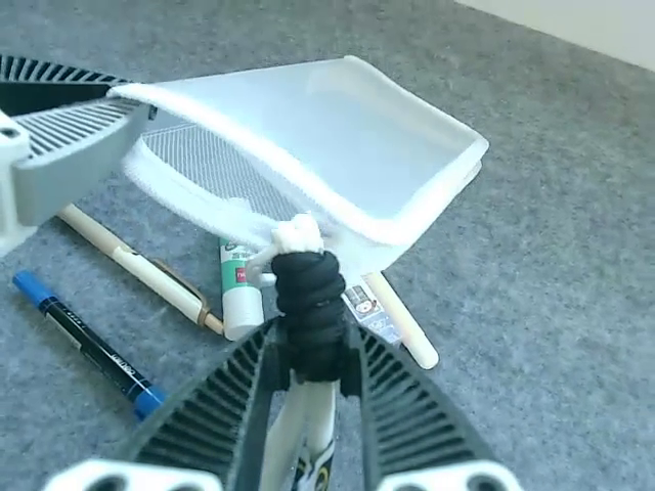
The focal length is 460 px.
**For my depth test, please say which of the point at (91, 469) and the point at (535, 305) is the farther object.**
The point at (535, 305).

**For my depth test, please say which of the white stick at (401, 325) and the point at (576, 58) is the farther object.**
The point at (576, 58).

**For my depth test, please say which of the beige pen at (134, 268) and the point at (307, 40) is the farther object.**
The point at (307, 40).

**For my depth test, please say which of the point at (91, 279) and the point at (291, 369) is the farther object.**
The point at (91, 279).

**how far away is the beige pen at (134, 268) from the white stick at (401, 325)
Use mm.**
143 millimeters.

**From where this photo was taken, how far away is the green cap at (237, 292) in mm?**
231 millimeters.

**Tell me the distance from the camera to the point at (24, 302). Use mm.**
239 millimeters.

